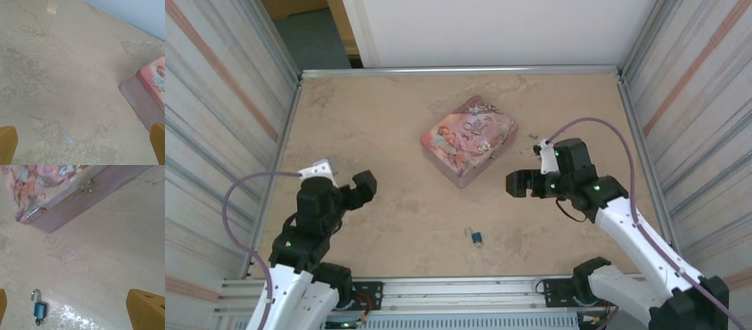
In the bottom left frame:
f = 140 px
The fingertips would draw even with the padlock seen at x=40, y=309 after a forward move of 106 millimeters.
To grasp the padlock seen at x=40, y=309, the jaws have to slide left.
